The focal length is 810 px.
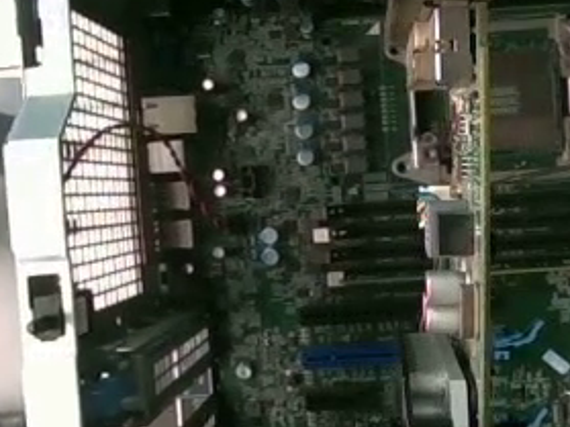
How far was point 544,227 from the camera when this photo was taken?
0.371m

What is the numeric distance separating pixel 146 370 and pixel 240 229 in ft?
0.371

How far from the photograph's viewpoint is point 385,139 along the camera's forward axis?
38.3 centimetres

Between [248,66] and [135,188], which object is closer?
[135,188]

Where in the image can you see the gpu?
(458,321)

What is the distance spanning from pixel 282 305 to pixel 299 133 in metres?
0.083

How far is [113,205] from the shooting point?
338 millimetres

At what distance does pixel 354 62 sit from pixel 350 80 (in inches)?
0.42

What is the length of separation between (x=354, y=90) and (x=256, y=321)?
121 mm

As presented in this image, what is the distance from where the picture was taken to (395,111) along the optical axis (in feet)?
1.252

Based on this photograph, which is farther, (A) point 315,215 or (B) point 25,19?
(A) point 315,215

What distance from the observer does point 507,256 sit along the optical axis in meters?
0.373

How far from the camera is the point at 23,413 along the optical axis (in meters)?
0.429

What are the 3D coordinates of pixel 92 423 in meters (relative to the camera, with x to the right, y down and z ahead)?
(-0.064, 0.071, 0.283)

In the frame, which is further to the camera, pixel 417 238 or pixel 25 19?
pixel 417 238

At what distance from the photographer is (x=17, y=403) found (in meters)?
0.430

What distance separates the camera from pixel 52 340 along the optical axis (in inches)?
9.94

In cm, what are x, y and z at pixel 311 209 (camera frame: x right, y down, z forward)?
(1.3, -0.2, 38.8)
